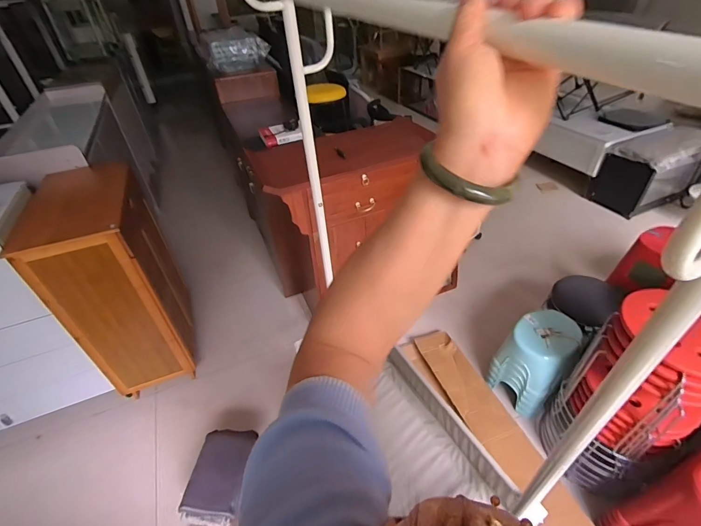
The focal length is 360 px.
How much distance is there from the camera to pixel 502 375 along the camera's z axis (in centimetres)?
151.8

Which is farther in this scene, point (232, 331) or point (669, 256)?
point (232, 331)

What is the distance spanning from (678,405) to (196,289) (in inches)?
81.72

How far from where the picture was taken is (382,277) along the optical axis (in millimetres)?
277

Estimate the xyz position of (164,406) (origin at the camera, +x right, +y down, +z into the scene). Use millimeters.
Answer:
(-829, 639, 1603)

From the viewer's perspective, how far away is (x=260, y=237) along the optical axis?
256.3 centimetres

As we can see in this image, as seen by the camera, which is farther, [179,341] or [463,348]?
[463,348]

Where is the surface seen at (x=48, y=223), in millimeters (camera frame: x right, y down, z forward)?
(-1003, -131, 1194)

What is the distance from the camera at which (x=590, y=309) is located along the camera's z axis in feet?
5.073

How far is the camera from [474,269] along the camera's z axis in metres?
2.260

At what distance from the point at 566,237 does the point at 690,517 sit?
1518mm

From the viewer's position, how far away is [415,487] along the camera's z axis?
1091 mm

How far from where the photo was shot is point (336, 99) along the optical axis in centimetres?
231.2

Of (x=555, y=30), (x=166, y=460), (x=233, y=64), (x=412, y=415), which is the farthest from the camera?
(x=233, y=64)

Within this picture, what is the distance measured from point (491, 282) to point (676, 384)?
1354 mm

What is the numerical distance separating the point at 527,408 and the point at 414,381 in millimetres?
555

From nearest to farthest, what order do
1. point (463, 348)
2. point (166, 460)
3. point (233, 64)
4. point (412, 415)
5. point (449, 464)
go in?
point (449, 464)
point (412, 415)
point (166, 460)
point (463, 348)
point (233, 64)

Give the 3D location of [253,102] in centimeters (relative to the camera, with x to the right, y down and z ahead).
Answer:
(-60.2, -99.6, 223.2)

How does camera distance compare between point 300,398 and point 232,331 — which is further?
point 232,331

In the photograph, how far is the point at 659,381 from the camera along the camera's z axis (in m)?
0.942

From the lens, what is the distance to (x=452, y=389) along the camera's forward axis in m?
1.613

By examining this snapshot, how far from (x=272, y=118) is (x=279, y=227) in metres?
0.975

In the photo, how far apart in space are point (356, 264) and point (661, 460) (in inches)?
55.17
